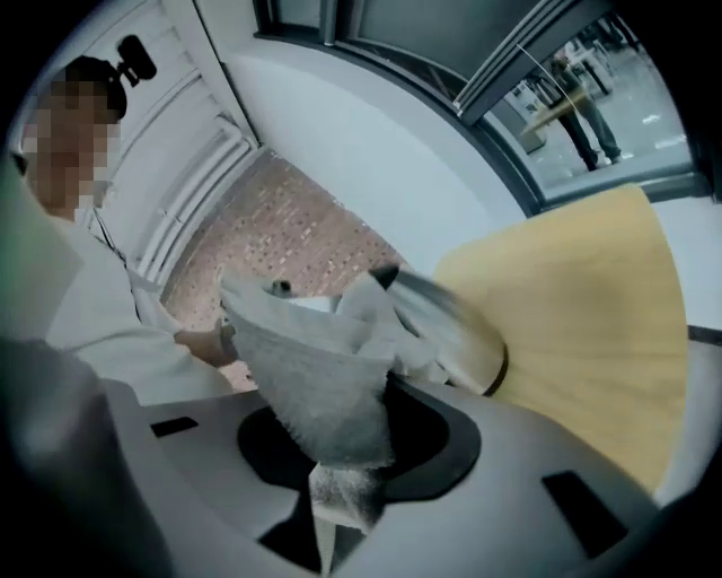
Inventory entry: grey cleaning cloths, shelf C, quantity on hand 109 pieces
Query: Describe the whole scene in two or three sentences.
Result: A wide-angle fisheye camera looks over a pale gripper with a piece of grey cloth at its front, beside a yellowish wooden surface. A person in a light top, with their face pixelated, is on the left. Behind them are white walls, a reddish-brown patterned surface and a dark-framed window or glass panel in which standing figures can be seen.
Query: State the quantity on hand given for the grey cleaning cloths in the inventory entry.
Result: The inventory entry lists 109 pieces on hand.
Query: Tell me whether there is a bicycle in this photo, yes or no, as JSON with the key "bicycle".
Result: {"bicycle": "no"}
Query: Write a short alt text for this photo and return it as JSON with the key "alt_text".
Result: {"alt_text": "Fisheye view of a gripper holding a grey cloth near a yellow wooden surface, with a person in a light top on the left"}
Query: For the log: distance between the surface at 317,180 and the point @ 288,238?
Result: 0.63 m
